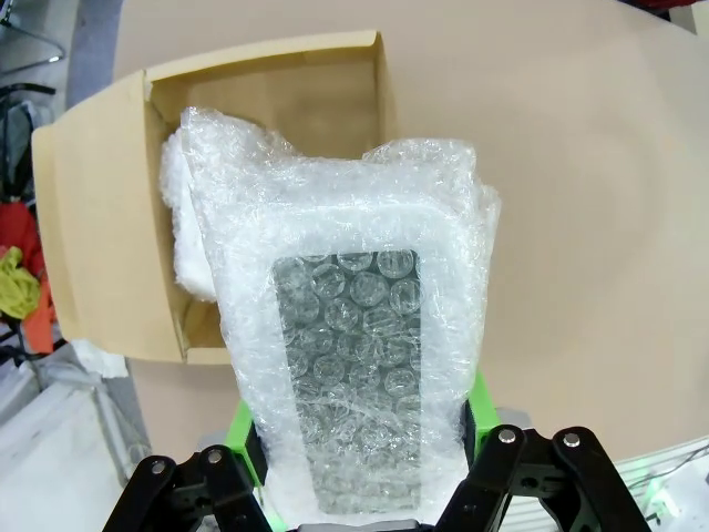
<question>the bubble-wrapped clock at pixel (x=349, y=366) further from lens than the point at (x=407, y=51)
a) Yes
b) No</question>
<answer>b</answer>
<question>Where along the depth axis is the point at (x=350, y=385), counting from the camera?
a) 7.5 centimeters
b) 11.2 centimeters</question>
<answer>b</answer>
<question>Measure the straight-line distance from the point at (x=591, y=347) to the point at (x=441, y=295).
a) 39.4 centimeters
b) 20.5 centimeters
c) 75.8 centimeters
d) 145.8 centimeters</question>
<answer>a</answer>
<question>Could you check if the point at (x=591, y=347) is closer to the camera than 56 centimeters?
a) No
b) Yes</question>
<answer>b</answer>
